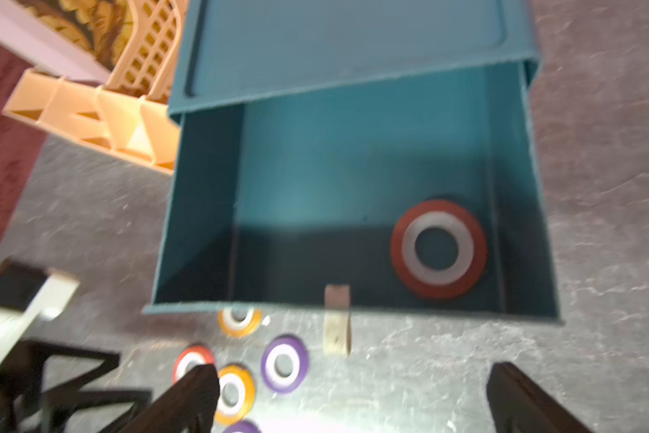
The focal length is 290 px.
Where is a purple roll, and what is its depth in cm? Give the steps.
Position in the image: (285, 346)
Edges: (261, 364), (308, 364)
Apparent size = 308 - 261 = 47 px
Physical size ≈ 5.4 cm
Depth = focal length · physical size / apparent size = 290 · 5.4 / 47 = 33.3 cm
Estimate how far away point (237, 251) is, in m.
0.208
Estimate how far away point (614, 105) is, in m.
0.322
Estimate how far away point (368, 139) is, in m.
0.205
